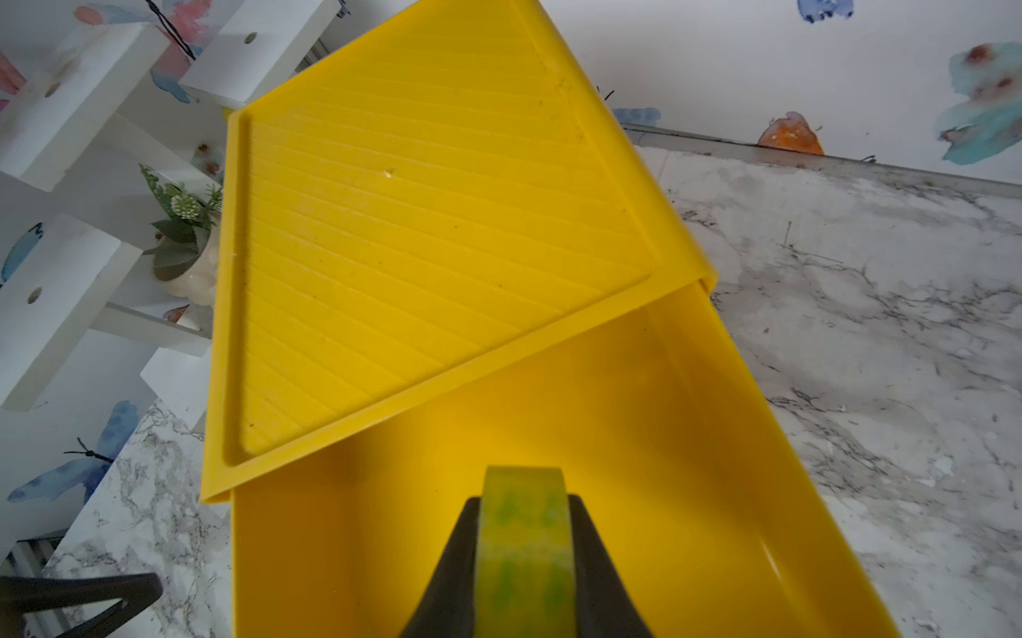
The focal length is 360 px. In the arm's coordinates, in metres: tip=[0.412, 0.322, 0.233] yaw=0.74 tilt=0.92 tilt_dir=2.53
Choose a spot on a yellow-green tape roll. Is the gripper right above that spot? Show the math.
Yellow-green tape roll: at (522, 556)
Spot straight below the gripper: (515, 520)
Offset right in the picture ≈ 0.009 m
Offset up in the picture ≈ -0.004 m
Picture right, in the arm's axes = (cos(yaw), sin(yaw)) = (cos(0.74), sin(0.74)) = (0.738, 0.674)
Picture up, in the arm's axes = (-sin(yaw), cos(yaw)) = (-0.674, 0.738)
Move = offset right * picture right + offset up * picture up = 0.009 * (0.738, 0.674) + (-0.004) * (-0.674, 0.738) = (0.009, 0.003) m
Target = tip + move = (0.412, 0.322) + (0.009, 0.003) = (0.421, 0.325) m
Length of the move = sqrt(0.009^2 + 0.003^2) = 0.009 m
Lined up (within 0.02 m)? 0.009 < 0.02, so yes
